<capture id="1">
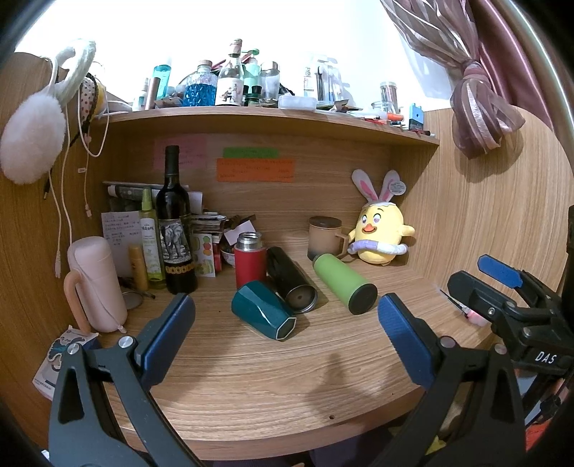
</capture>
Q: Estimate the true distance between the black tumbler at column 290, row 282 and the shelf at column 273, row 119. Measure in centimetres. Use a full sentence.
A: The vector from the black tumbler at column 290, row 282 to the shelf at column 273, row 119 has a length of 29.8 cm.
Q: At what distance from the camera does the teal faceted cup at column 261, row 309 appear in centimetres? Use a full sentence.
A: The distance between the lens and the teal faceted cup at column 261, row 309 is 30.8 cm.
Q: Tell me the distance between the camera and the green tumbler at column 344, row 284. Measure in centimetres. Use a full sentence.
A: Seen from the camera, the green tumbler at column 344, row 284 lies at a depth of 39.3 cm.
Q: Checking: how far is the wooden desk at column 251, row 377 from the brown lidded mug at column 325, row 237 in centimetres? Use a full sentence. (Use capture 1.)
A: The 3D distance between the wooden desk at column 251, row 377 and the brown lidded mug at column 325, row 237 comes to 40.0 cm.
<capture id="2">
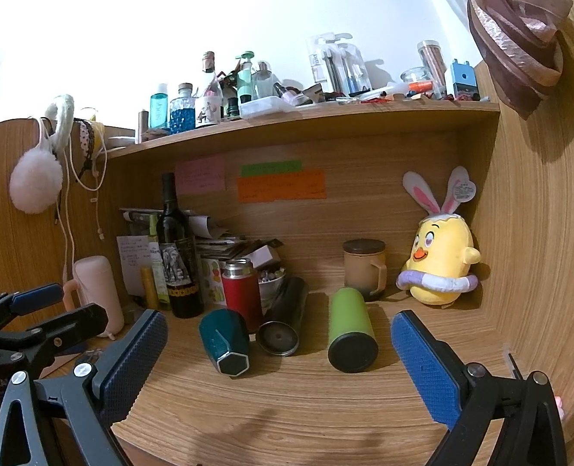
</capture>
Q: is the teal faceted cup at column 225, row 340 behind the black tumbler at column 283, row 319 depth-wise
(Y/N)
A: N.
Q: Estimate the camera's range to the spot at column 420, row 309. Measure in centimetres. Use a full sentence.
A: Looking through the camera, the spot at column 420, row 309 is about 46.0 cm away.
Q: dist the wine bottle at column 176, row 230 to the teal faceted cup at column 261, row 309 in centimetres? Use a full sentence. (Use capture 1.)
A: A string stretched from the wine bottle at column 176, row 230 to the teal faceted cup at column 261, row 309 would measure 21.4 cm.
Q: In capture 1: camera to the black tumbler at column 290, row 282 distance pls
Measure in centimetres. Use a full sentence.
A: The distance from the camera to the black tumbler at column 290, row 282 is 38.8 cm.
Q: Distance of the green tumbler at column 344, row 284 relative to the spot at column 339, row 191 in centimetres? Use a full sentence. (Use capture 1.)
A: The green tumbler at column 344, row 284 lies at a distance from the spot at column 339, row 191 of about 33.6 cm.
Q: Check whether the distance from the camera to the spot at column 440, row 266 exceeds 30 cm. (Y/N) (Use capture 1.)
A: Y.
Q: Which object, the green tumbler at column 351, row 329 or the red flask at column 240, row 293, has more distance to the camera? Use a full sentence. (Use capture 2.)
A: Of the two, the green tumbler at column 351, row 329 and the red flask at column 240, row 293, the farther is the red flask.
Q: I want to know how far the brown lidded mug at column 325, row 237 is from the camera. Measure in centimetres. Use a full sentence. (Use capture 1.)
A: Relative to the camera, the brown lidded mug at column 325, row 237 sits at a depth of 56.9 cm.
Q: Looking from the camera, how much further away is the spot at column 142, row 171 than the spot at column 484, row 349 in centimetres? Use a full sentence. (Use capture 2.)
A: The depth of the spot at column 142, row 171 exceeds that of the spot at column 484, row 349 by 33.7 cm.
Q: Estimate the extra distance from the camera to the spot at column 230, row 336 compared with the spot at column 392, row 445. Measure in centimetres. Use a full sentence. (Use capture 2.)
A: Along the optical axis, the spot at column 230, row 336 is offset behind the spot at column 392, row 445 by 14.8 cm.
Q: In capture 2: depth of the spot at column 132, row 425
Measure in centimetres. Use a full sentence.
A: The distance between the lens and the spot at column 132, row 425 is 21.4 cm.
